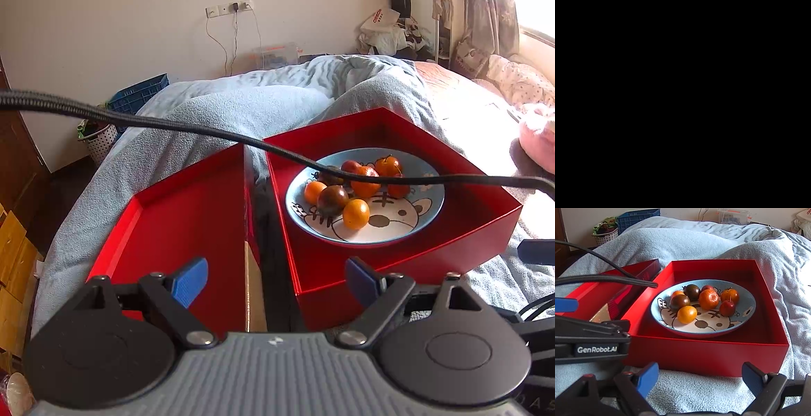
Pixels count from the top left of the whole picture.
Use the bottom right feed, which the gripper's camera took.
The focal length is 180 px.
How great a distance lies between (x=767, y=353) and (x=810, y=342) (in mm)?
272

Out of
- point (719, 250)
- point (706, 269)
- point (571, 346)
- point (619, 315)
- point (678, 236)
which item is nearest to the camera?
point (571, 346)

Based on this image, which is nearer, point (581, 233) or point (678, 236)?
point (678, 236)

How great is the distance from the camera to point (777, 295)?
0.44 meters

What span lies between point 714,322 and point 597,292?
35.8 cm

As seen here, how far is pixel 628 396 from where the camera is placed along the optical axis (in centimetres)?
6.9

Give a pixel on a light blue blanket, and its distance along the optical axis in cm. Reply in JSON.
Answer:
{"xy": [687, 238], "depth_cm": 58.8}

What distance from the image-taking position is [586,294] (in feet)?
1.67

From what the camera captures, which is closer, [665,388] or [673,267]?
[665,388]

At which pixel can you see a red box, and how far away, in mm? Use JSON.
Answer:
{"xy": [704, 351], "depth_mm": 212}

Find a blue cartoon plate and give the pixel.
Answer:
(746, 314)

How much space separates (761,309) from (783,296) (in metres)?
0.17

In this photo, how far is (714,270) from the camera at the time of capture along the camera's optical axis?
48.7 centimetres

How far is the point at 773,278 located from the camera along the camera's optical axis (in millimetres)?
434

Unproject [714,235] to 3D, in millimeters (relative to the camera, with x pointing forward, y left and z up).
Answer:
(665, -119, 308)

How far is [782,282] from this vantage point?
44.0 centimetres

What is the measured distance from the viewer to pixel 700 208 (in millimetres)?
1869

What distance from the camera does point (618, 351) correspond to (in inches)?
6.40

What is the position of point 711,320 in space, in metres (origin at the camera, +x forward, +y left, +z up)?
(0.336, -0.055, -0.016)

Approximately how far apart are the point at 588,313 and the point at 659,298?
17.0 centimetres
